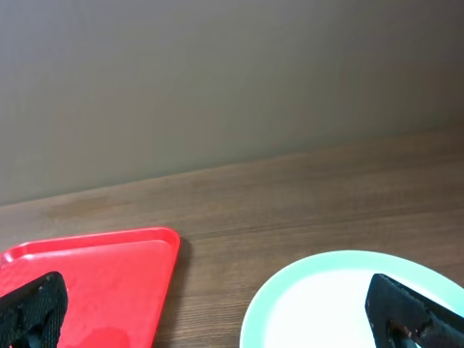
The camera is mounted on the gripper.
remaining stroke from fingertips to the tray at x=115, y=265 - 25.3 centimeters
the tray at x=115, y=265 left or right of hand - left
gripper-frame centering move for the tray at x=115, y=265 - left: 13.5 centimeters, down: 21.2 centimeters
